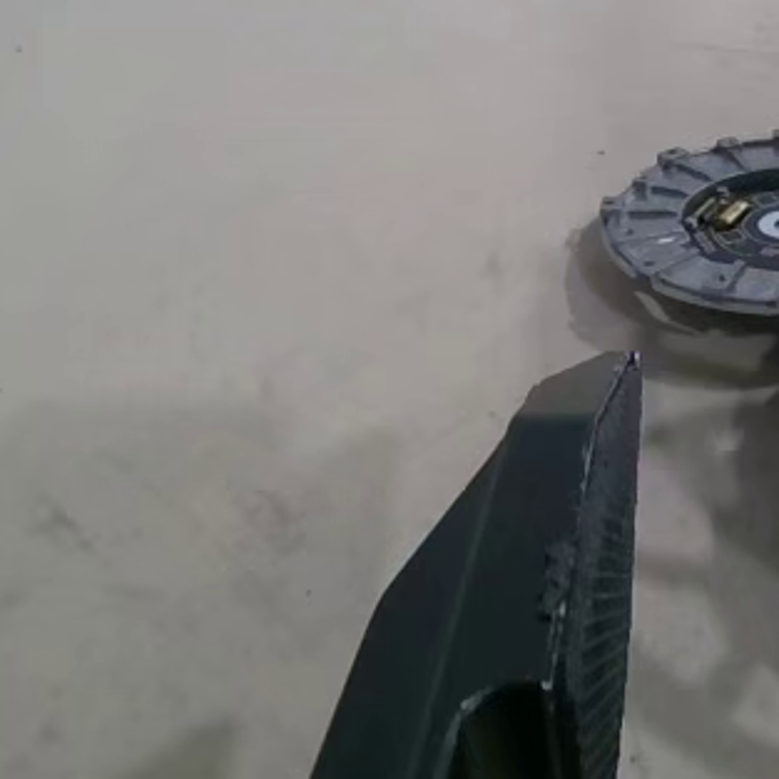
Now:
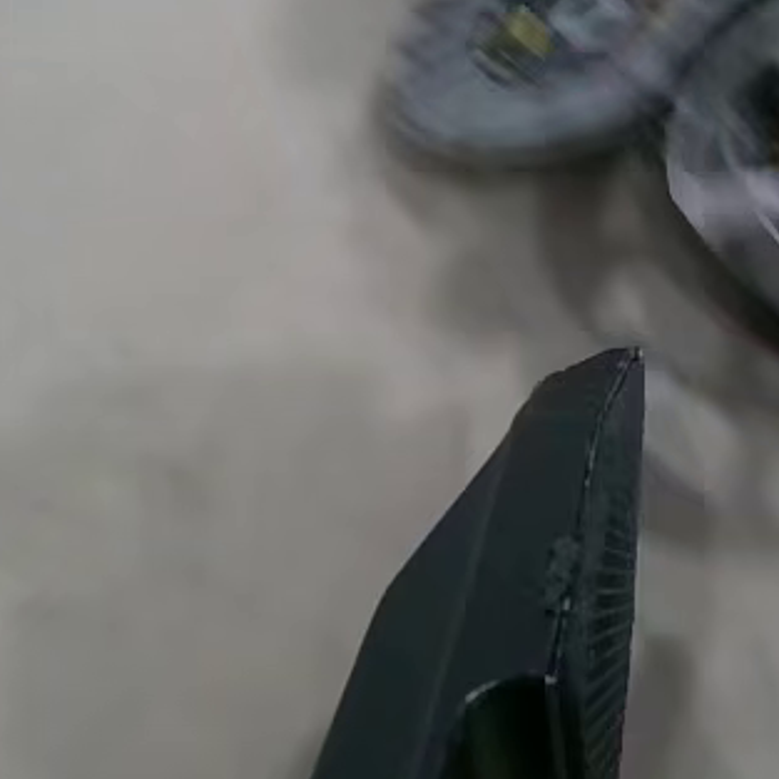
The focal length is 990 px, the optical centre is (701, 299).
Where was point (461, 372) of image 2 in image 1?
hidden
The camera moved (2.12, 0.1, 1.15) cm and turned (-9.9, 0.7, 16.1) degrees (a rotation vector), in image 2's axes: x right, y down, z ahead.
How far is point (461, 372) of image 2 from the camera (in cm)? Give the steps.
Same point in image 1: hidden, so can't triangulate
Depth ≈ 18.0 cm
